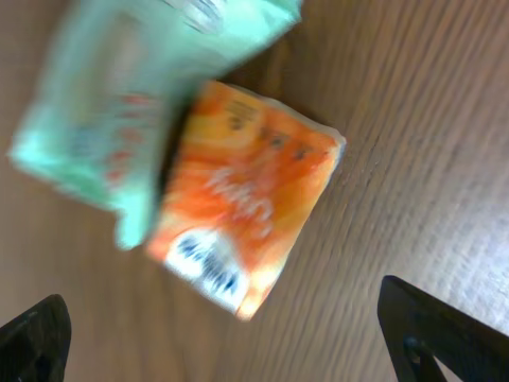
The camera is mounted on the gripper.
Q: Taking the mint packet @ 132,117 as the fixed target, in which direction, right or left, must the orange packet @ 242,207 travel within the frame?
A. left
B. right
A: A
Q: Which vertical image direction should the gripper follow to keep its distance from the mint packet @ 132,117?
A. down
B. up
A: A
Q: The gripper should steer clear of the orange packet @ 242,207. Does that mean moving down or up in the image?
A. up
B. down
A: B
